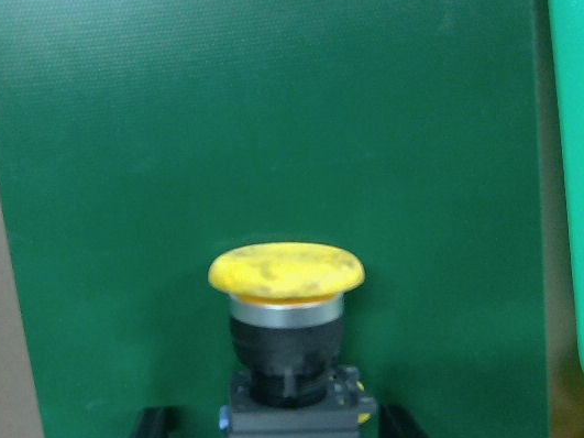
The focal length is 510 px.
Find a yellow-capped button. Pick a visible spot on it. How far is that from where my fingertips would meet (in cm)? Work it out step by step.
Where the fingertips would meet: at (273, 434), depth ≈ 16.0 cm
Yellow-capped button: at (267, 273), depth ≈ 12.4 cm
Forward = object depth − fingertip depth = 12.4 − 16.0 = -3.6 cm
Right of the fingertips ≈ -0.4 cm
Down from the fingertips ≈ -5.3 cm
Distance = √(forward² + right² + down²) = √((-3.6)² + (-0.4)² + (-5.3)²) = 6.4 cm
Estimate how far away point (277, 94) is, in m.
0.135
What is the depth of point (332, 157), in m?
0.138
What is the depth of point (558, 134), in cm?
18.8
